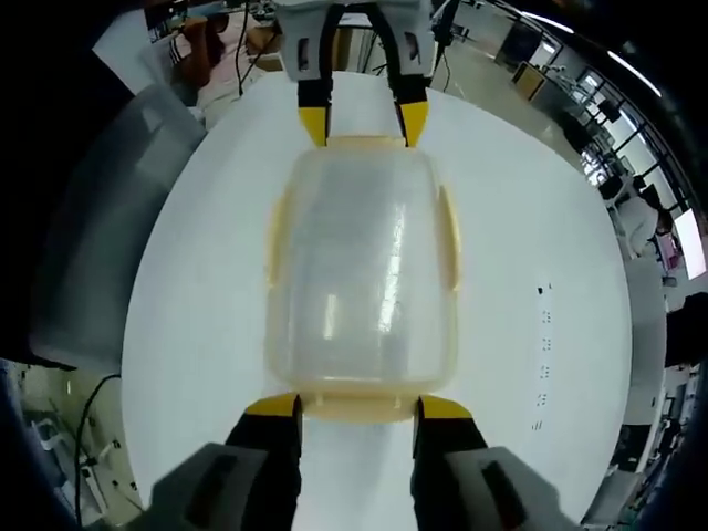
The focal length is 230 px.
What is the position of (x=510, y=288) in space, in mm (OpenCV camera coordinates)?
(213, 7, 270)

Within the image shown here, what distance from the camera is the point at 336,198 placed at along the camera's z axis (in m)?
0.19

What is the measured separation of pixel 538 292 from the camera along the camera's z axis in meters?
0.28

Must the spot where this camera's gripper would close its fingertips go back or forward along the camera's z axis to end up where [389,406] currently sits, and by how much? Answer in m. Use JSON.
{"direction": "back", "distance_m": 0.024}

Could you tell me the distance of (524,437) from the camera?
0.21 metres

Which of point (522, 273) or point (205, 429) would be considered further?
point (522, 273)

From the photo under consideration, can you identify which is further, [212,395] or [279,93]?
[279,93]

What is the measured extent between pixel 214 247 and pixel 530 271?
44.0 cm

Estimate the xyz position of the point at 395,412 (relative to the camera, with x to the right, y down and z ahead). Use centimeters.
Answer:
(2.0, 6.5, 10.3)

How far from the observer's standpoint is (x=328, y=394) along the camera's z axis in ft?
0.35

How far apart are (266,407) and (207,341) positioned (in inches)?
6.86

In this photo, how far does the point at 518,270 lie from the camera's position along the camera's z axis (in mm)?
281

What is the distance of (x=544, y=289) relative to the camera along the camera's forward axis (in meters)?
0.28

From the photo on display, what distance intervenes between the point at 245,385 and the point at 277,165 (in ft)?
0.92

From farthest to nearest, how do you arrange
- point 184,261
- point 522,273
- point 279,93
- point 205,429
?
point 279,93 > point 522,273 > point 184,261 > point 205,429

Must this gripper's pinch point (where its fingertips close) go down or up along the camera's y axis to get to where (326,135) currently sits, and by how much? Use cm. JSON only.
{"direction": "up", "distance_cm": 16.9}

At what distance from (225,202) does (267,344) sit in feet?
0.62

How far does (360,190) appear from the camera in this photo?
0.618 ft

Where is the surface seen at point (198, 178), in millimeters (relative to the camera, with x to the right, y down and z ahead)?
(-236, -157, 264)

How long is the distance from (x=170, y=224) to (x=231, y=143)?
16.3 centimetres

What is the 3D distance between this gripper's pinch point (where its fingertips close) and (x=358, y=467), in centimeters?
15.6

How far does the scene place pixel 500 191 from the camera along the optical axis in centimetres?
32.2

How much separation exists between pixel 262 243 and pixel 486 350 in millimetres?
292

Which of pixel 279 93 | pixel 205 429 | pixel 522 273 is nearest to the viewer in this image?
pixel 205 429

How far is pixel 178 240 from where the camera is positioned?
235mm

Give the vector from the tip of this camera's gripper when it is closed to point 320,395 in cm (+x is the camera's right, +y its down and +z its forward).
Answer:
(-2.9, 0.1, -2.2)

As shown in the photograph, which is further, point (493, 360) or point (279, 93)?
point (279, 93)
